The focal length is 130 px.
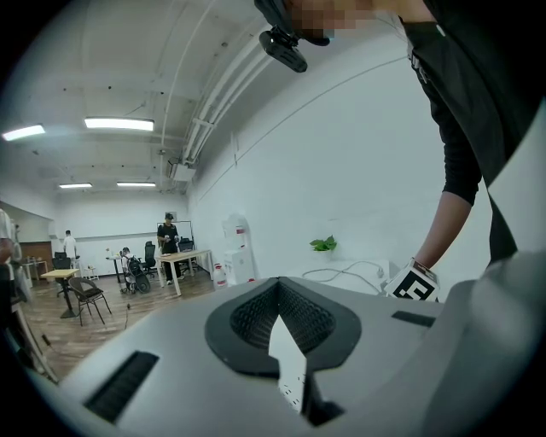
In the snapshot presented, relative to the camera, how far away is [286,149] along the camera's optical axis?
1247 mm

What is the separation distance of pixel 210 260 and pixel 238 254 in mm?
1874

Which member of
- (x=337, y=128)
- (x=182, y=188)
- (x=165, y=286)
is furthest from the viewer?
(x=182, y=188)

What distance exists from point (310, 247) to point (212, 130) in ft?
7.629

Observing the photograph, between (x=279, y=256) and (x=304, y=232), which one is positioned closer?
(x=304, y=232)

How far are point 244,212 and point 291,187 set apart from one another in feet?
2.806

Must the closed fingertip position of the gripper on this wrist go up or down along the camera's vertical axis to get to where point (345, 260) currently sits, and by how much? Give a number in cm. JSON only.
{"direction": "down", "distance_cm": 27.1}

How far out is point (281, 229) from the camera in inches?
52.47

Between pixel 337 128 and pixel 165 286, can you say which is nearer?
pixel 337 128

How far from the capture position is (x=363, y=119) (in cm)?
72.4

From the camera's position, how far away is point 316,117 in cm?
98.7

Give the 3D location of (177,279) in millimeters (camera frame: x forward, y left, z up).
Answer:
(2869, 2696, -1730)

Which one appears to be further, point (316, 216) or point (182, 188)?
point (182, 188)

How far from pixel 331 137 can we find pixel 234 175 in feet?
5.072

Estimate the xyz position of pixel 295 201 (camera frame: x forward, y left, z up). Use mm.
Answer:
(1199, -189, 143)

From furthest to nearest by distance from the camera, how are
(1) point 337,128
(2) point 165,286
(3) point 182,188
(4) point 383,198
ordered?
(3) point 182,188 > (2) point 165,286 > (1) point 337,128 > (4) point 383,198

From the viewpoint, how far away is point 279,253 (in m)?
1.367

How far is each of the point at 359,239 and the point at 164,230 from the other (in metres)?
3.970

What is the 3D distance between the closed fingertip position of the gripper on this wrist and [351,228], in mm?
932

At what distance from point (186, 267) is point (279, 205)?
405.8 cm

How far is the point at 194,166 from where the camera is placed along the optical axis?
10.074 ft

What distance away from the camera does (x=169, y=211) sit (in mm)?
4411

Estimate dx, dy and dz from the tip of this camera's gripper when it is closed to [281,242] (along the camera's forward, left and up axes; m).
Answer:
(1.235, -0.052, -0.219)

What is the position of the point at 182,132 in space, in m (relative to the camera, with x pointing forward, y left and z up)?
(2.425, 2.259, 2.065)

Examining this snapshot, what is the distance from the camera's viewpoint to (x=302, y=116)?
3.540 feet

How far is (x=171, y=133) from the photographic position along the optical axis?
229.0 centimetres

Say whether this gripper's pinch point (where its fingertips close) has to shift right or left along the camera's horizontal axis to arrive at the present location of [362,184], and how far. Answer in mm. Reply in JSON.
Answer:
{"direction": "right", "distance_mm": 601}
